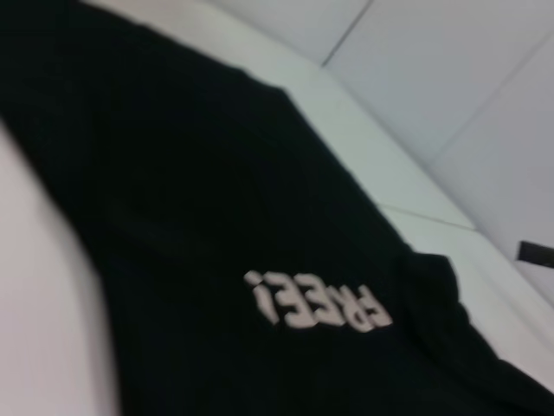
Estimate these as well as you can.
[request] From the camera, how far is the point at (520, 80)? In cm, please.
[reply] roughly 101.0 centimetres
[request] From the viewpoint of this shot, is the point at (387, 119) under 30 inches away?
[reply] no
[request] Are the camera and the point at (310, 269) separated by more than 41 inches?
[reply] no
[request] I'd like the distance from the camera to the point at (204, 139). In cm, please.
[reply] roughly 55.6 centimetres
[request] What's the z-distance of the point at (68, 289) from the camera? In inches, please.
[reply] roughly 11.5 inches
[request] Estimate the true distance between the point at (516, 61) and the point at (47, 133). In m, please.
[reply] roughly 0.922 metres
